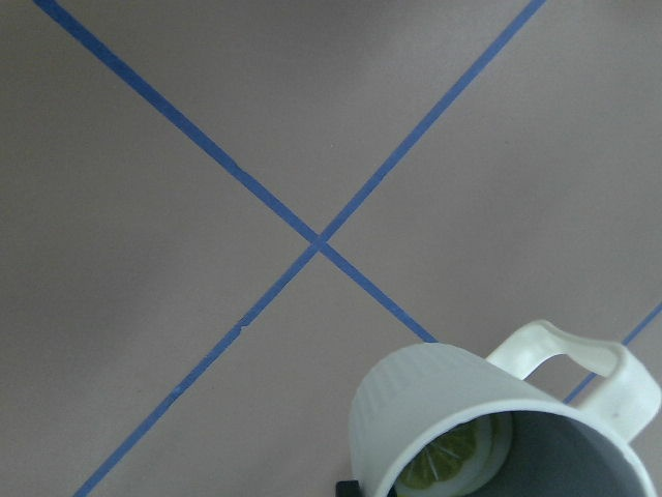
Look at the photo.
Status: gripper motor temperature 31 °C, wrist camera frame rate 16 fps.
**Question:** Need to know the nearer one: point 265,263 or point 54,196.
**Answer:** point 54,196

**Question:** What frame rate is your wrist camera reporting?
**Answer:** My wrist camera is reporting 16 fps.

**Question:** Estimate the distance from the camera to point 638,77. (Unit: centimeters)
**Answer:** 46.3

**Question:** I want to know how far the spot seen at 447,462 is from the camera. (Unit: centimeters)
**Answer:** 19.7

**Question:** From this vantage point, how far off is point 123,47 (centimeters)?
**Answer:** 33.3

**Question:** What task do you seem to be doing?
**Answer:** Handling a cup with something in it

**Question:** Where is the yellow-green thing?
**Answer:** It is inside the white cup.

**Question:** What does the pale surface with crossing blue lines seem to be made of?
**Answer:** Smooth tiles, probably ceramic

